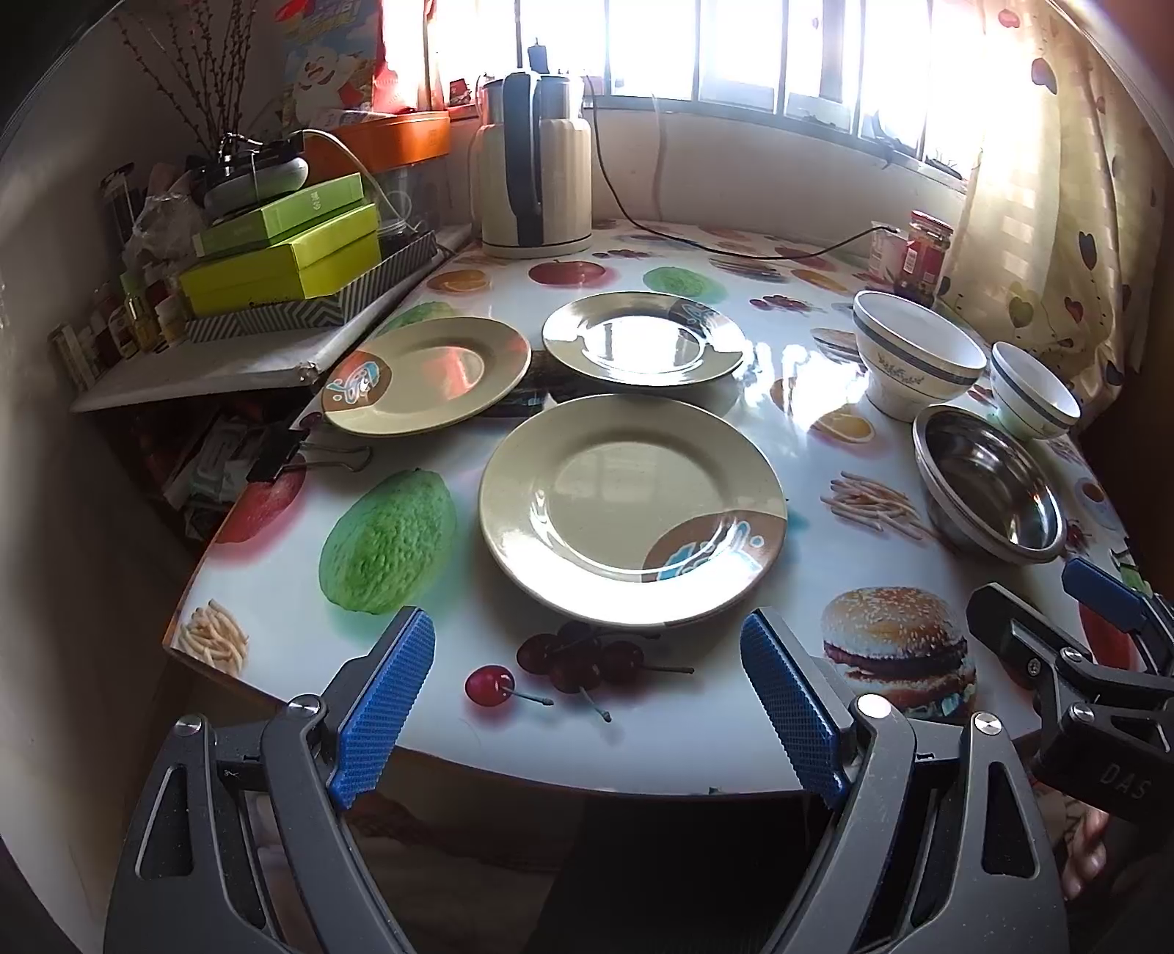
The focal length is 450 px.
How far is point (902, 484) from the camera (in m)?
0.229
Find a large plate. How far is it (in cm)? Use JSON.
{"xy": [633, 511], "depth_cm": 21.6}
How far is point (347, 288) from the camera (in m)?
0.379
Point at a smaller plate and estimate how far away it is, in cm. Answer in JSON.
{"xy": [425, 376], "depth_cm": 29.5}
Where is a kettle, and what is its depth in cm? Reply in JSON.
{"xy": [532, 137], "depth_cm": 34.0}
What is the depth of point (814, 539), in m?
0.205
